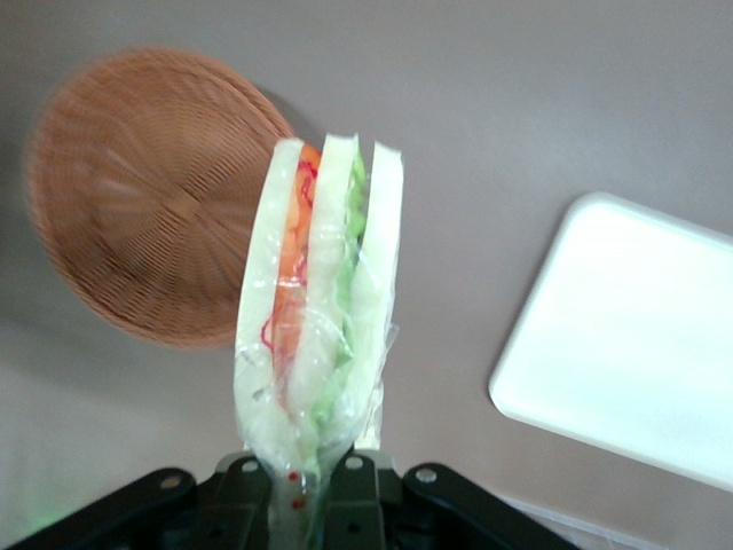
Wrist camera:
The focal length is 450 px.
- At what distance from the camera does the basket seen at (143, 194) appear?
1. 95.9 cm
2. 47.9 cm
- 2
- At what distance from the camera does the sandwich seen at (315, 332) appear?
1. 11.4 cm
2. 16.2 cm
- 1
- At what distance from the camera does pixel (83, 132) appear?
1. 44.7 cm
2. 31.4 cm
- 1
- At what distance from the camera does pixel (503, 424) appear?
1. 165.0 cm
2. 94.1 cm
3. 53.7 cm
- 3
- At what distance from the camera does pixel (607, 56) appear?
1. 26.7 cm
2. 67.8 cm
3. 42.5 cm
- 3
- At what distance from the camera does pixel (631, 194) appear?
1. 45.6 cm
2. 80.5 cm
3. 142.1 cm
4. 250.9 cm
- 1
